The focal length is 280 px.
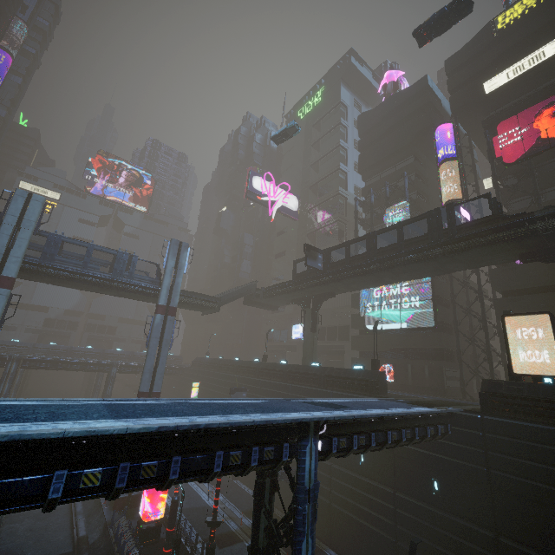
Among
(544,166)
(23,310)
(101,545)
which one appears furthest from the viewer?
(23,310)

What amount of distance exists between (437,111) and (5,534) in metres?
65.8

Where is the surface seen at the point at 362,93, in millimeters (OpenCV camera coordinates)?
(21008, -45322, 68250)

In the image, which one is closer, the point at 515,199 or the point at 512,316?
the point at 512,316

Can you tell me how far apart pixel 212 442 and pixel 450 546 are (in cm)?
1842

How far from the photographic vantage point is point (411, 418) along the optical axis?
15.0m

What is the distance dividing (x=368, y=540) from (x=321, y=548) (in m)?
4.47

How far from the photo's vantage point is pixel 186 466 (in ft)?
26.5

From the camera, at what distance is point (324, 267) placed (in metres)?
32.0

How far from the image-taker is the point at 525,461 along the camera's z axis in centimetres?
1498

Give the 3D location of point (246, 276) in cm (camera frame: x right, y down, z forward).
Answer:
(-831, -35, 7488)

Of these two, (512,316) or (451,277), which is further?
(451,277)

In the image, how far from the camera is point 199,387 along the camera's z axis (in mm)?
49031

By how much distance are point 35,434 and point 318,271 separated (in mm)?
28970

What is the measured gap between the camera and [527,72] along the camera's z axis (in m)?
29.1

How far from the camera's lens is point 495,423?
16.3 metres

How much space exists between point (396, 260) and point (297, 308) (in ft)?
110

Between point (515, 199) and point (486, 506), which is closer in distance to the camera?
point (486, 506)

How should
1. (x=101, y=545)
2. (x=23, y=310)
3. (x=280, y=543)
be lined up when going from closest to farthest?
(x=280, y=543)
(x=101, y=545)
(x=23, y=310)

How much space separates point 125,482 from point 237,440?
10.5 feet

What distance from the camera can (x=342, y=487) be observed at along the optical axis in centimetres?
2302

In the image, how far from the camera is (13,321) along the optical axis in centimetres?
7181

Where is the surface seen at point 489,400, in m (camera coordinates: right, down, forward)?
(13.16, 7.61, 17.22)
